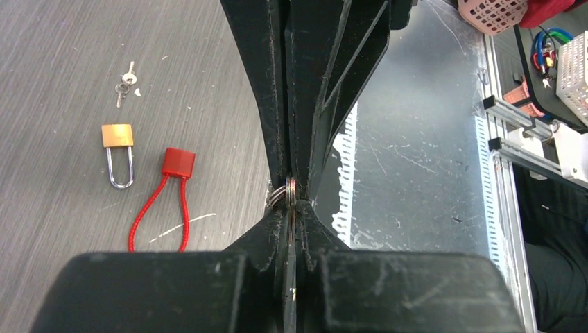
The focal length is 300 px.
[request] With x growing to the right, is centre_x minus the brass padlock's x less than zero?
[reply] no
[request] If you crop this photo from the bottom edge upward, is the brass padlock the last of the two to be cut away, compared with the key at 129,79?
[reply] no
